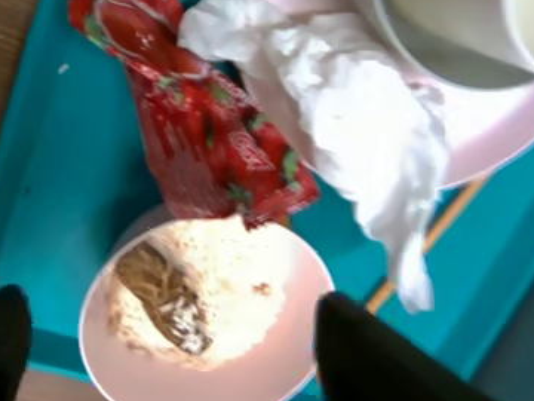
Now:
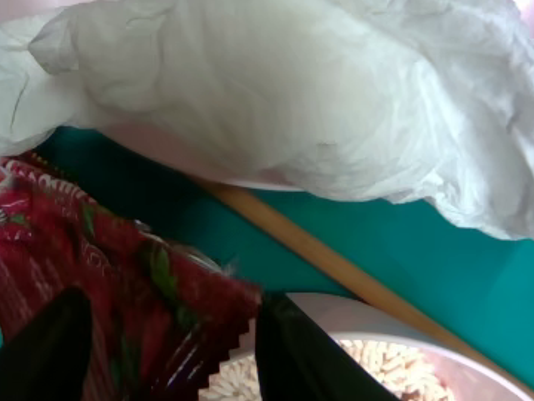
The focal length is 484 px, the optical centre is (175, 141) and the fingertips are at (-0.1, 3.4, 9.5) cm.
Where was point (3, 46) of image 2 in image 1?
[237, 5]
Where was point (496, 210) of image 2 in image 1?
[376, 222]
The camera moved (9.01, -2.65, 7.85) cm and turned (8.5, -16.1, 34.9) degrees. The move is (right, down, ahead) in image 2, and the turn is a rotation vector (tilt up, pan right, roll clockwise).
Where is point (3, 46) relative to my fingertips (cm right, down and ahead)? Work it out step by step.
Same point in image 1: (237, 5)
Lens distortion: small
With the camera's turn undone = (237, 5) rotated by (-8.5, 16.1, -34.9) degrees = (298, 19)
Parallax in x = 298 - 3 = 295 px
Pixels from centre = 298 - 175 = 123 px
Depth = (focal length × move right - pixels from centre × move ahead) / parallax = (484 × 9.01 - 123 × 7.85) / 295 = (4360.84 - 965.55) / 295 = 3395.29 / 295 = 11.5 cm
Right of the camera = (x - centre x) × depth / focal length = (3 - 175) × 11.5 / 484 = -4.1 cm
Down from the camera = (y - centre y) × depth / focal length = (46 - 141) × 11.5 / 484 = -2.3 cm
Offset = (right, down, depth) - fingertips = (-4.1, -2.3, 11.5) - (-0.1, 3.4, 9.5) = (-4.0, -5.7, 2.0) cm
Is that point where the fingertips would close? no
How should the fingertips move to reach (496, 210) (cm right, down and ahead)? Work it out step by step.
Same point in image 1: (376, 222)
Lens distortion: small
With the camera's turn undone = (376, 222) rotated by (-8.5, 16.1, -34.9) degrees = (597, 111)
Parallax in x = 597 - 496 = 101 px
Pixels from centre = 597 - 175 = 422 px
Depth = (focal length × move right - pixels from centre × move ahead) / parallax = (484 × 9.01 - 422 × 7.85) / 101 = (4360.84 - 3312.7) / 101 = 1048.14 / 101 = 10.4 cm
Right of the camera = (x - centre x) × depth / focal length = (496 - 175) × 10.4 / 484 = 6.9 cm
Down from the camera = (y - centre y) × depth / focal length = (210 - 141) × 10.4 / 484 = 1.5 cm
Offset = (right, down, depth) - fingertips = (6.9, 1.5, 10.4) - (-0.1, 3.4, 9.5) = (7.0, -1.9, 0.9) cm
Is that point where the fingertips would close? no
